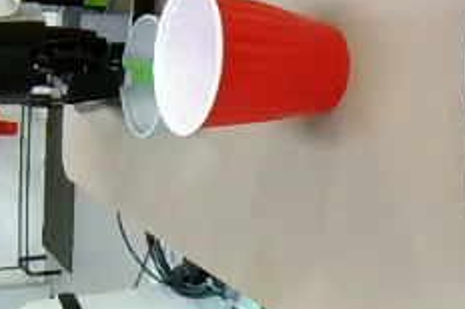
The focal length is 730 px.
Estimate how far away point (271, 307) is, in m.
0.586
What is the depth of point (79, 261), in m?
4.168
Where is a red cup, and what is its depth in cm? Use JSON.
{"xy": [237, 59], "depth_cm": 41.5}
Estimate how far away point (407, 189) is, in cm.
44.7
